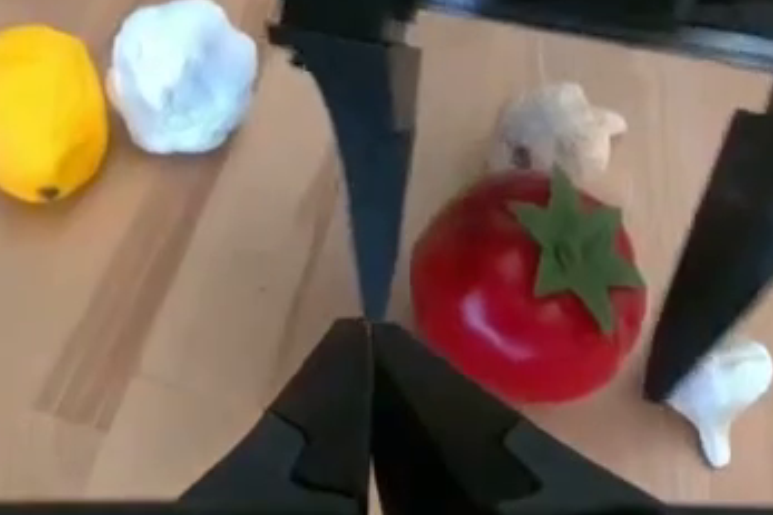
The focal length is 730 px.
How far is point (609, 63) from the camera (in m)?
0.325
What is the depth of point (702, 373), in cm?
21.2
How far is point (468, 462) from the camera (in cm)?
6.6
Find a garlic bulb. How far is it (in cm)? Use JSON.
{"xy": [727, 382], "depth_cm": 21.0}
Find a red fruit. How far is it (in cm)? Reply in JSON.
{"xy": [529, 286], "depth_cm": 19.2}
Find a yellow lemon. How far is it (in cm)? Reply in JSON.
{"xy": [38, 99], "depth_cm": 24.8}
